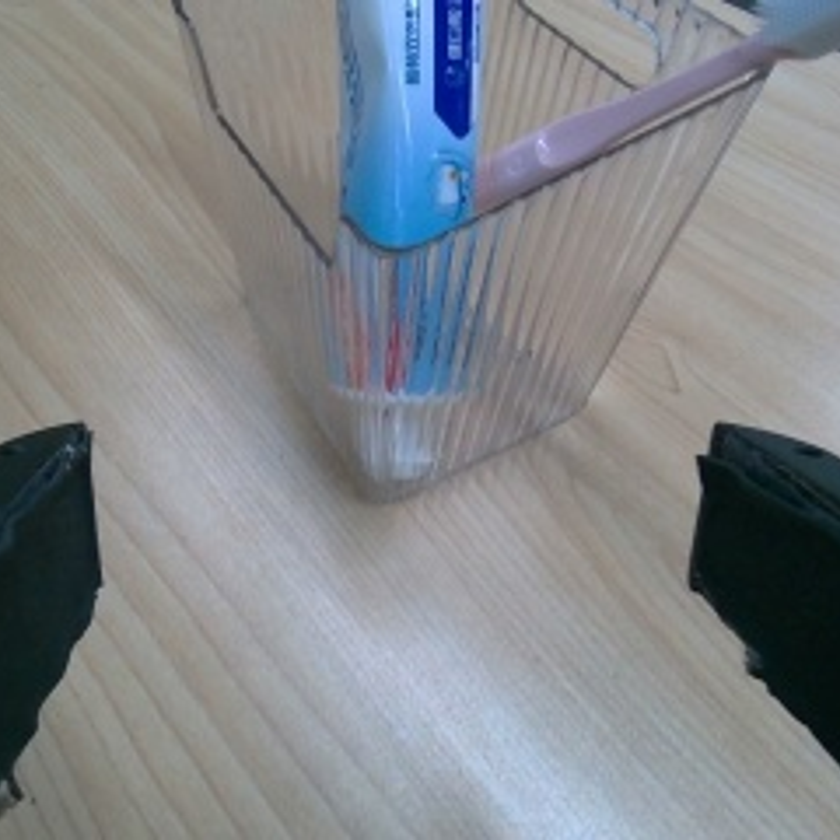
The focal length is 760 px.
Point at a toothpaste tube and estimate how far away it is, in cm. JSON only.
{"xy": [407, 40], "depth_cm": 17.6}
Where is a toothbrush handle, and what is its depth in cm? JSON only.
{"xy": [558, 148], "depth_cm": 18.2}
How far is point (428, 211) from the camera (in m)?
0.19
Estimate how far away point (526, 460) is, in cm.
23.1
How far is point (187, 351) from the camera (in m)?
0.26
